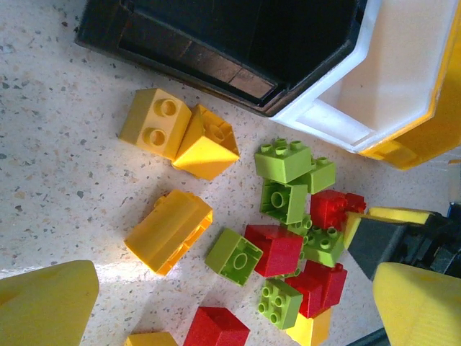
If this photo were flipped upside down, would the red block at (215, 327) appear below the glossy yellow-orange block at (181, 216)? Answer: no
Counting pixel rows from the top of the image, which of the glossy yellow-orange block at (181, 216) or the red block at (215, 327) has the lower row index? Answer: the glossy yellow-orange block
